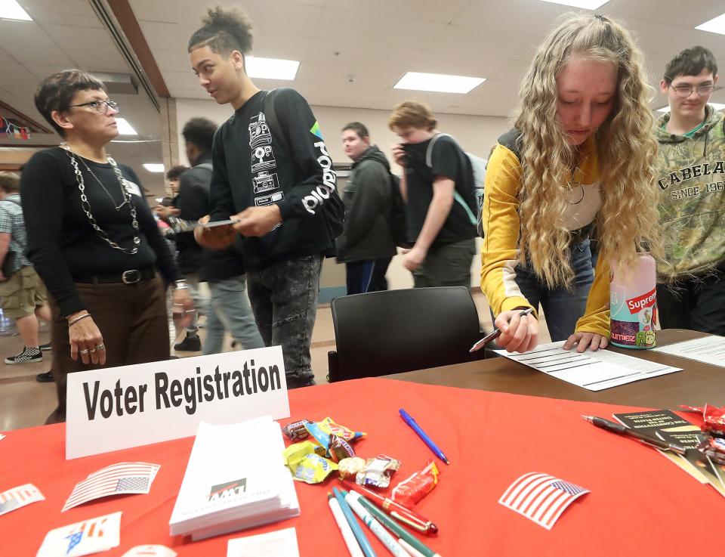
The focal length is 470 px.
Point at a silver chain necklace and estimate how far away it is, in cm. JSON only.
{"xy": [118, 208], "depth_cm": 132.7}
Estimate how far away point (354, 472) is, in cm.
60.0
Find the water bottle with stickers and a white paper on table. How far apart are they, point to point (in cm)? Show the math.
Water bottle with stickers: pixel (633, 304), depth ≈ 99.8 cm
White paper on table: pixel (589, 366), depth ≈ 92.3 cm
Difference in the image plane ≈ 17.6 cm
Depth difference = 99.8 − 92.3 = 7.5 cm
Straight-line distance = √(difference in the image plane² + depth difference²) = √(17.6² + 7.5²) = 19.1 cm
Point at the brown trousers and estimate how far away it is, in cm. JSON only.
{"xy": [117, 328], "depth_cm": 134.2}
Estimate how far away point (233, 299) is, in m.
1.629
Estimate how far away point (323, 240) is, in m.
1.250
